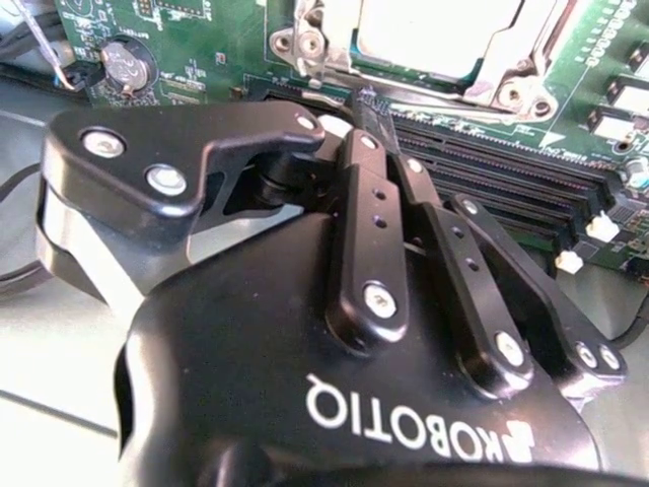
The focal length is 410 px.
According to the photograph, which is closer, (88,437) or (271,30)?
(88,437)

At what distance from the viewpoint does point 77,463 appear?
0.362 feet

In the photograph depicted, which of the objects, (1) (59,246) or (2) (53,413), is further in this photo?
(2) (53,413)

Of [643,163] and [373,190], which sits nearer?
[373,190]

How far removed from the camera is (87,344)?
132 mm

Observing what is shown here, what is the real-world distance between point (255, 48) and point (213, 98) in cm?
3.3

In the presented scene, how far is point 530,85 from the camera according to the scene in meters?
0.13

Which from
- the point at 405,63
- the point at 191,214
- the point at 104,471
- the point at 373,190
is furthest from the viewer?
the point at 405,63

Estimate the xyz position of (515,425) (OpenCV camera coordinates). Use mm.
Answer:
(30, 28, 62)

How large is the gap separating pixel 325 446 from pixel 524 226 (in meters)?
0.15

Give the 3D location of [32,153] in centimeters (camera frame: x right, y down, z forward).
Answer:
(-13.8, -4.2, 18.9)

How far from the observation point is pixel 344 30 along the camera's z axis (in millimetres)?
130

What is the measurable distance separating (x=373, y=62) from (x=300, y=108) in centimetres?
4.7

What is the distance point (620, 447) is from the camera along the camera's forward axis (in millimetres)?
136

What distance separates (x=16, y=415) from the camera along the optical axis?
11.6cm

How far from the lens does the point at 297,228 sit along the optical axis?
76mm

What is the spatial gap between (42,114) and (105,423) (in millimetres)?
167

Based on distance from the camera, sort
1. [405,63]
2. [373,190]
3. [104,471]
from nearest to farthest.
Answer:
[373,190]
[104,471]
[405,63]

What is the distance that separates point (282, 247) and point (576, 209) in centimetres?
13.8

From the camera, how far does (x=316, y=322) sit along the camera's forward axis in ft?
0.20

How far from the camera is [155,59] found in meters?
0.17

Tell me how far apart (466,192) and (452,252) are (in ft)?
0.31

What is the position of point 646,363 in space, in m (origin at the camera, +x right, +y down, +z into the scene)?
(0.124, 0.047, 0.154)
